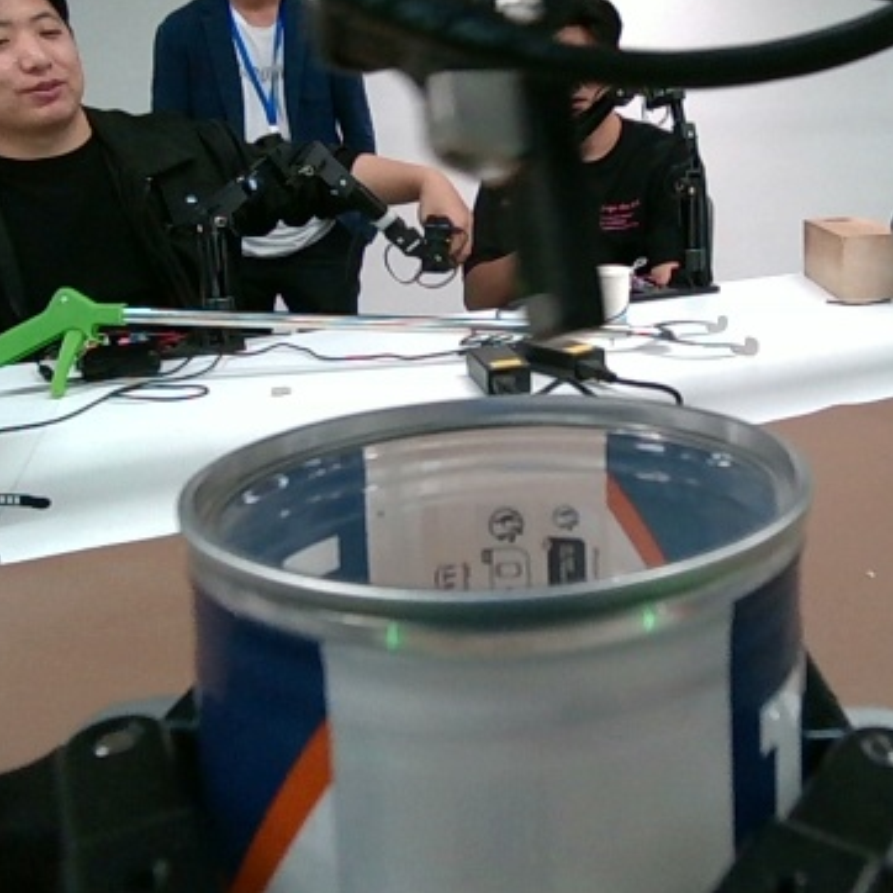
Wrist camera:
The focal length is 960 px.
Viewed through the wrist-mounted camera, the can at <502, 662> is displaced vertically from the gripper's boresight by 3.8 cm up.
